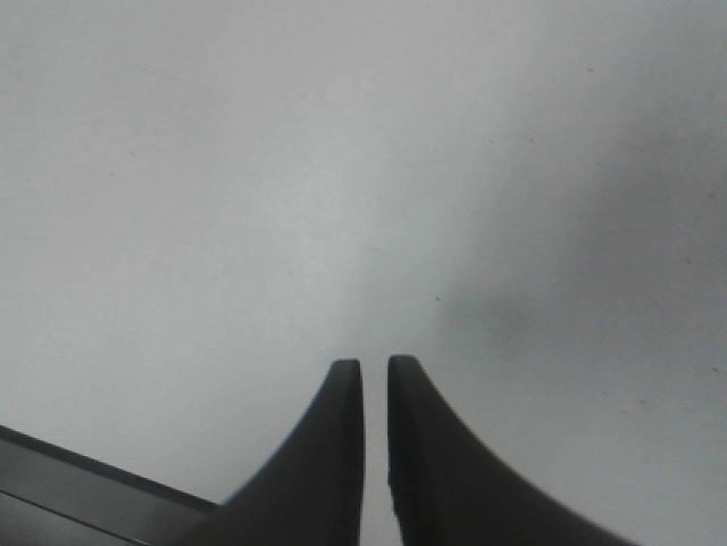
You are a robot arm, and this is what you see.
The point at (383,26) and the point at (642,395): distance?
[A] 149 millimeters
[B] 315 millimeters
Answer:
A
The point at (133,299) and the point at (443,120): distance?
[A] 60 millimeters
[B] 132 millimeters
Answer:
B
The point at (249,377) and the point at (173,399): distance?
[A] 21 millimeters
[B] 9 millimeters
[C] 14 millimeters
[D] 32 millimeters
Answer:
D
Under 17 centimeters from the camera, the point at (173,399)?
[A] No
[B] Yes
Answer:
A
